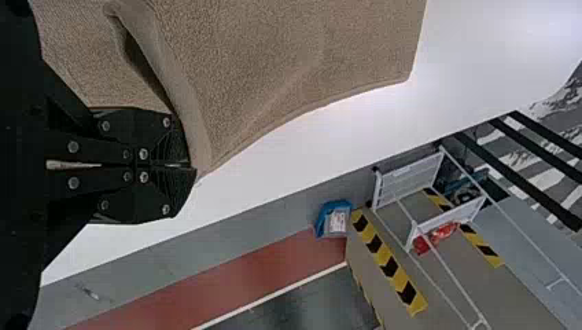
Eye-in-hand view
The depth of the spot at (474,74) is 500 millimeters.
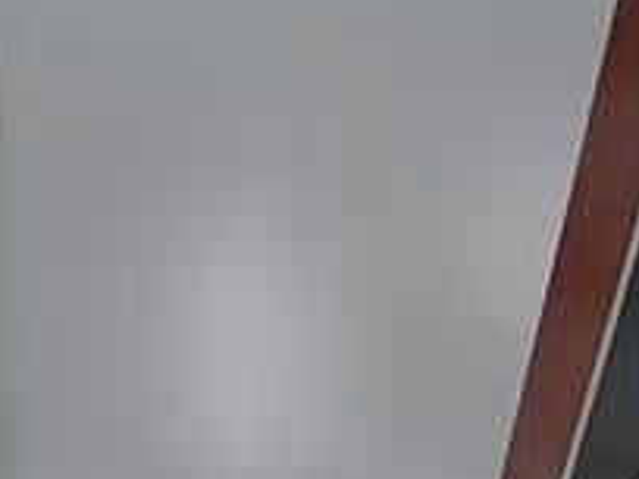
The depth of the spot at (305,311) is 323 millimeters.
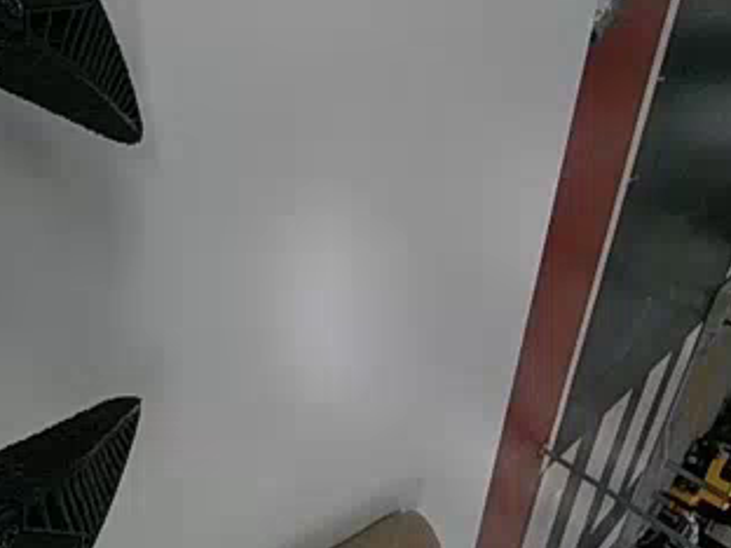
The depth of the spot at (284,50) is 234 millimeters.
